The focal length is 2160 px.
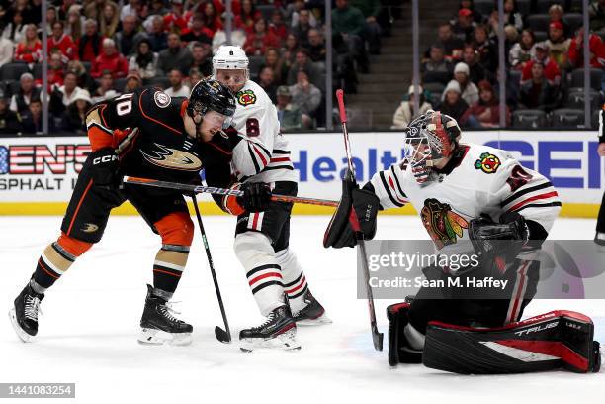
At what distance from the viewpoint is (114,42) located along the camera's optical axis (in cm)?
1978

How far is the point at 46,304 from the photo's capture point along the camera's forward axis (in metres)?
10.1

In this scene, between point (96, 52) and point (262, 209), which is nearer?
point (262, 209)

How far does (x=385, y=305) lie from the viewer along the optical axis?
9906 millimetres

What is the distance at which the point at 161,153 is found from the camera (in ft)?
27.2

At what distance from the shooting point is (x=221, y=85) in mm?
8055

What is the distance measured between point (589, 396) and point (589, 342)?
52cm

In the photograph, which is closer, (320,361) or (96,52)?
(320,361)

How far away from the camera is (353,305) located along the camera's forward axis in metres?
10.1

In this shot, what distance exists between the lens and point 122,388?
6930 millimetres

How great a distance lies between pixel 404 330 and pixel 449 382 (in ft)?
1.64

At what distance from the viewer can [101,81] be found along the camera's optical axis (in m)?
19.3

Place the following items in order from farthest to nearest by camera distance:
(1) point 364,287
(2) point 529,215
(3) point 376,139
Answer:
1. (3) point 376,139
2. (1) point 364,287
3. (2) point 529,215

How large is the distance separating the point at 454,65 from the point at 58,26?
3759mm

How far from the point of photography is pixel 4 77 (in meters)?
19.5

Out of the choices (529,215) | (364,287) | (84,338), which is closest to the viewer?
(529,215)

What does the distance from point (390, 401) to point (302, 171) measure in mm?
11749

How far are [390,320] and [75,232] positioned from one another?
5.05ft

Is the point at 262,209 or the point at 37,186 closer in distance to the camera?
the point at 262,209

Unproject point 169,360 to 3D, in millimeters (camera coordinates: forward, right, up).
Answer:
(7770, -478, -570)

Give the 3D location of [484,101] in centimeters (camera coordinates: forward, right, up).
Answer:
(1778, 150, 83)

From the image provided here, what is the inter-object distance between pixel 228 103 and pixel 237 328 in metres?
1.40

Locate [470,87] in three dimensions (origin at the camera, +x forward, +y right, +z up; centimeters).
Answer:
(1787, 139, 94)
